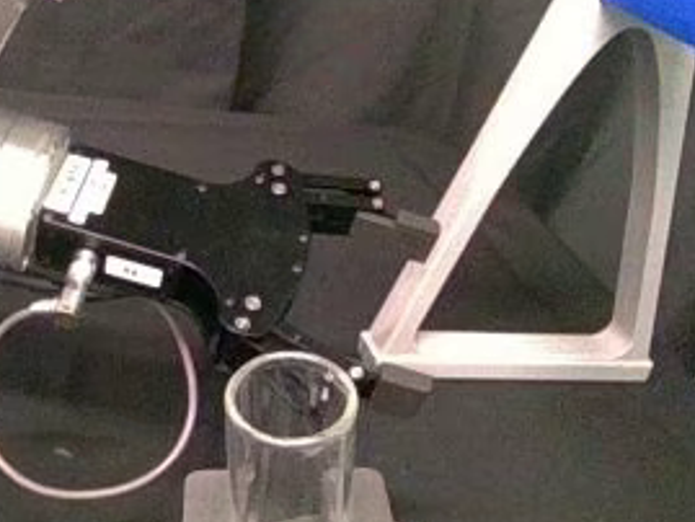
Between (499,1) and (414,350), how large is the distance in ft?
1.305

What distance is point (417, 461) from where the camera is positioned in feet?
1.615

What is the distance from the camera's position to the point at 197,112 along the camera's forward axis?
816 mm

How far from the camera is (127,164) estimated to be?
0.378 metres

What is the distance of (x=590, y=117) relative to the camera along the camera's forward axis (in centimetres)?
91.9

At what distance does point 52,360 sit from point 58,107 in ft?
1.132

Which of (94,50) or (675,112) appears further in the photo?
(94,50)

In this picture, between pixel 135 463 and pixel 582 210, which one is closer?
pixel 135 463

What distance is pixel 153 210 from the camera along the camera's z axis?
14.55 inches

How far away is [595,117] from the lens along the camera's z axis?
91.9 centimetres

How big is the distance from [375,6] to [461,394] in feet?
1.279

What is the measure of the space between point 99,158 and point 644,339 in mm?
346

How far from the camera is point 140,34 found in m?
0.783

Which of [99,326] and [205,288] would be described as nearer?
[205,288]

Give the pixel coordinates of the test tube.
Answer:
(288, 518)

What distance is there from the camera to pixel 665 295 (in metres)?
0.987

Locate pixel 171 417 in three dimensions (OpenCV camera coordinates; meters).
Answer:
(-0.080, 0.070, 0.462)

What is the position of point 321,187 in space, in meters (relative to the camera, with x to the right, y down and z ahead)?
(-0.011, -0.030, 0.415)
